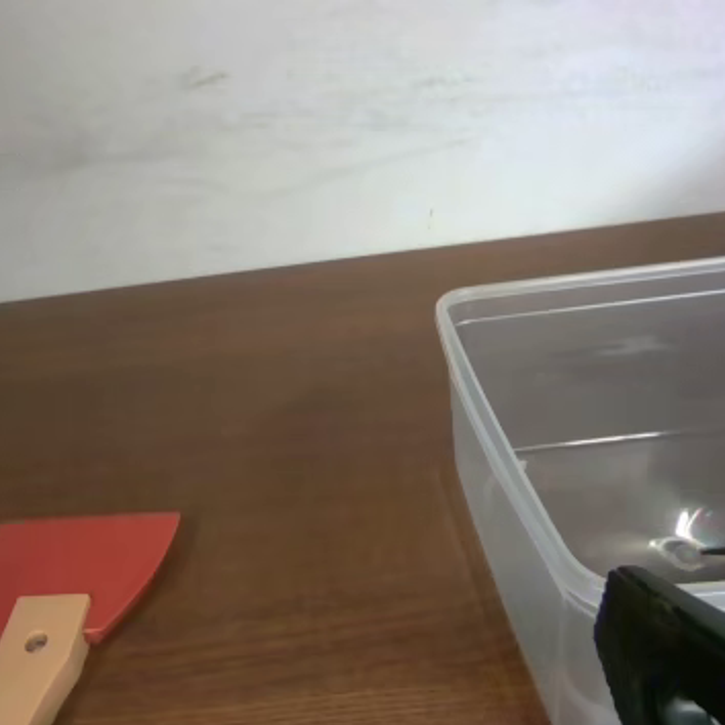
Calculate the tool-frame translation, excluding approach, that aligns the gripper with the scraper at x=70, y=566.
4.0 inches to the left, 5.8 inches down.
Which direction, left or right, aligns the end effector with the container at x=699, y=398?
Right.
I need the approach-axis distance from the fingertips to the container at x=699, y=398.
Around 9.4 inches.
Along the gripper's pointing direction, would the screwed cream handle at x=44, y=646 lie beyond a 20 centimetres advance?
No.
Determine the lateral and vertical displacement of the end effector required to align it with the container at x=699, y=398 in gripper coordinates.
8.6 inches to the right, 3.8 inches down.
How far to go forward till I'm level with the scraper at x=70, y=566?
Around 6.7 inches.
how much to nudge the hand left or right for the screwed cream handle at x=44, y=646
4.0 inches to the left.
